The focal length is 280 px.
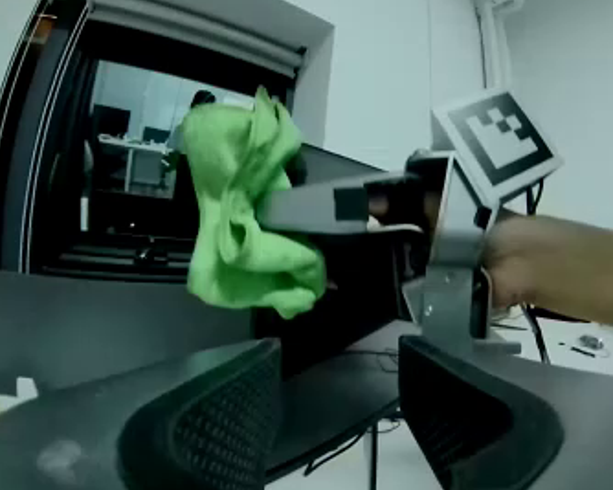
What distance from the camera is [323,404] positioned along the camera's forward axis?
1.023 ft

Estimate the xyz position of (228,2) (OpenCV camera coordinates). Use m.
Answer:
(-0.250, -0.696, 0.621)

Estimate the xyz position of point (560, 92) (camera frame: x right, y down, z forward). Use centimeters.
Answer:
(153.0, -87.7, 110.7)

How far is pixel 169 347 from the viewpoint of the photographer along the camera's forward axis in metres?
0.520

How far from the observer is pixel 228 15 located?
2.217 ft

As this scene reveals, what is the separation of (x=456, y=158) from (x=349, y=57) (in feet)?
2.716

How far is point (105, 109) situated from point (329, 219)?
122.3 centimetres

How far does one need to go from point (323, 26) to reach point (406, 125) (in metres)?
0.459

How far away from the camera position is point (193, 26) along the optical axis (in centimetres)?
66.7

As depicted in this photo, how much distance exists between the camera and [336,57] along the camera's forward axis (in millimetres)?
723

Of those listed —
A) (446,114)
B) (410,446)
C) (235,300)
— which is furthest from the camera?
(410,446)

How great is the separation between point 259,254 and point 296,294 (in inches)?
1.73

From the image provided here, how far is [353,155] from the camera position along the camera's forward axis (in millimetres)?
795

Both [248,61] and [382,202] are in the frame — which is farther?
[248,61]

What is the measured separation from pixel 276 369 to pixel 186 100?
124.1 centimetres

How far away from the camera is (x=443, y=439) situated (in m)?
0.071

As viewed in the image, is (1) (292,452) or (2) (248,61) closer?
(1) (292,452)

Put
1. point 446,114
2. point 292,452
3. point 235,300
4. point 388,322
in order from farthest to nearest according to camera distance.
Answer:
1. point 388,322
2. point 292,452
3. point 235,300
4. point 446,114

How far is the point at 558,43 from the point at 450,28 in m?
0.844

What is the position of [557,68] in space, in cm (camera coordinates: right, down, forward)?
(154.1, -104.6, 108.8)

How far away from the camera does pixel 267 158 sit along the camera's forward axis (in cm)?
18.1

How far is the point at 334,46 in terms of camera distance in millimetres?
717

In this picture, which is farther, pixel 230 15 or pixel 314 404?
pixel 230 15
